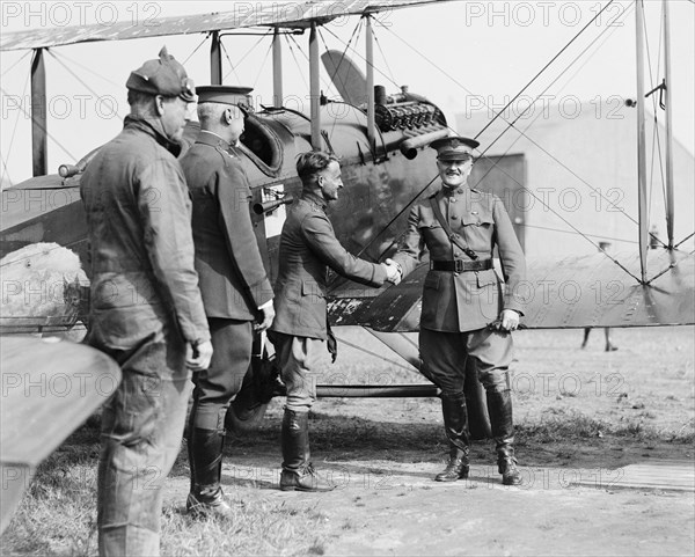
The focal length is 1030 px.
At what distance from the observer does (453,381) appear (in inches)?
251

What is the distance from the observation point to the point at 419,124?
30.8ft

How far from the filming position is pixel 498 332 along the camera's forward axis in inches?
247

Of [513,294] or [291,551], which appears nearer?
[291,551]

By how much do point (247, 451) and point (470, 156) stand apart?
9.45 ft

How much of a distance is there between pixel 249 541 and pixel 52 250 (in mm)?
2773

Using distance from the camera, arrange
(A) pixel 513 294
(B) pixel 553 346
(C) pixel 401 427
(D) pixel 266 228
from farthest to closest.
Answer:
(B) pixel 553 346
(C) pixel 401 427
(D) pixel 266 228
(A) pixel 513 294

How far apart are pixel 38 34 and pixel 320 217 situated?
5.42 metres

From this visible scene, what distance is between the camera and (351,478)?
651cm

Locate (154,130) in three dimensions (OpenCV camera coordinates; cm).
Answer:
(-79, -61, 421)

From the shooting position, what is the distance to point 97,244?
4.10m

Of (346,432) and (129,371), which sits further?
(346,432)

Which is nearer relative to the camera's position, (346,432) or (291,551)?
(291,551)

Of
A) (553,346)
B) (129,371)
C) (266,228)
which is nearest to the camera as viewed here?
(129,371)

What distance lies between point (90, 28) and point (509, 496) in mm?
6663

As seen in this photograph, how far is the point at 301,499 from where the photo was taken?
580 centimetres

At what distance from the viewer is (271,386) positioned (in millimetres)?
7602

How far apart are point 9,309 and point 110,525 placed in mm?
2697

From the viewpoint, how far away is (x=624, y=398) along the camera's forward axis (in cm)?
1081

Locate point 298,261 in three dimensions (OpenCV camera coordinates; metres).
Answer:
(-0.30, -0.11, 6.23)

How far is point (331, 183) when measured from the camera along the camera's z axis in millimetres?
6289

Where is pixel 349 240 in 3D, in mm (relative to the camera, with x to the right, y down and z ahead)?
(14, -316, 8508)

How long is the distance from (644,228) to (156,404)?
4.36m
